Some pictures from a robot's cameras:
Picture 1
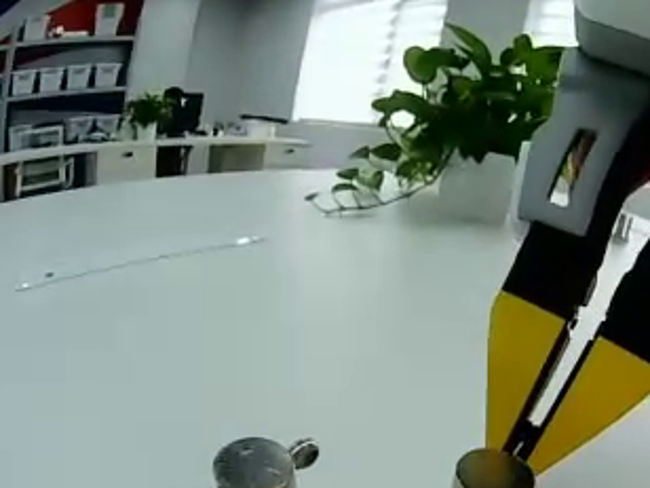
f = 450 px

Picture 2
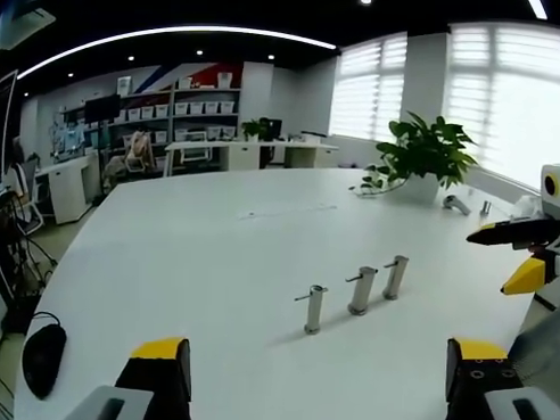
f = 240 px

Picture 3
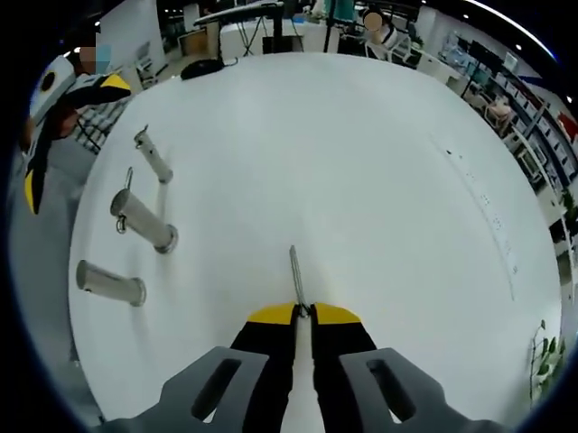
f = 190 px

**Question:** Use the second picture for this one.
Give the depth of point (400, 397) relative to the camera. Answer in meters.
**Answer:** 0.156 meters

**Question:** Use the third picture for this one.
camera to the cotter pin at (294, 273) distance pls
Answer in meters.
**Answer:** 0.132 meters

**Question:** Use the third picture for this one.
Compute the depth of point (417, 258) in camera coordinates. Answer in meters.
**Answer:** 0.142 meters

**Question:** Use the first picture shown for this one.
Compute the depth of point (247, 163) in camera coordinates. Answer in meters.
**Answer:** 3.476 meters

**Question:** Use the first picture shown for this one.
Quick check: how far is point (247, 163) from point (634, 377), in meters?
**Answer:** 3.524 meters

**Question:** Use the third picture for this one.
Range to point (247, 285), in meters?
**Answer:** 0.126 meters

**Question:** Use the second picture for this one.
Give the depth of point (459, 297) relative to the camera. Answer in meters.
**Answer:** 0.295 meters

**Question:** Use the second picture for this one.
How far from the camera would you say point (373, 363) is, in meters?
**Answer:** 0.202 meters

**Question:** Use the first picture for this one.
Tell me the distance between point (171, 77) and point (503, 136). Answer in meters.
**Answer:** 5.029 meters

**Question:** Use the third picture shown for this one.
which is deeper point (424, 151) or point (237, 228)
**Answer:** point (424, 151)

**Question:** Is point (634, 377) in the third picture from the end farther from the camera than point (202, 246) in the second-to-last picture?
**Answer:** no

